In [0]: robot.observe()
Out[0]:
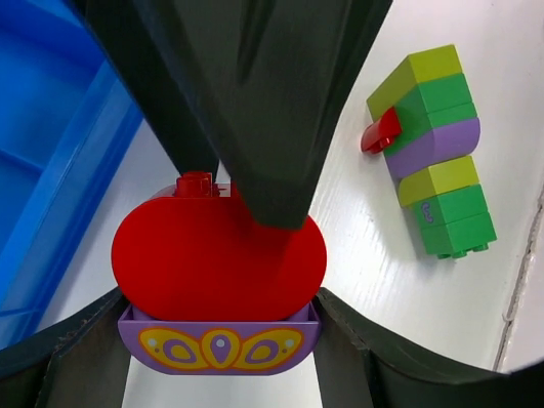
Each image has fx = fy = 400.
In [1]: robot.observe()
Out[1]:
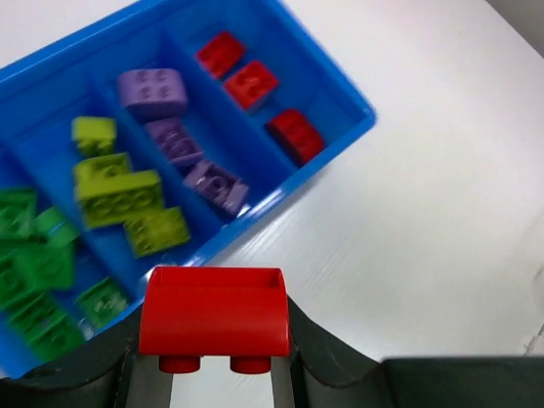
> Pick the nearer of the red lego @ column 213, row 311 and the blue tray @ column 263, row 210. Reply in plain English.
The red lego, it seems.
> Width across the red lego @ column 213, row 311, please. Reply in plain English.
Something like 3.5cm.
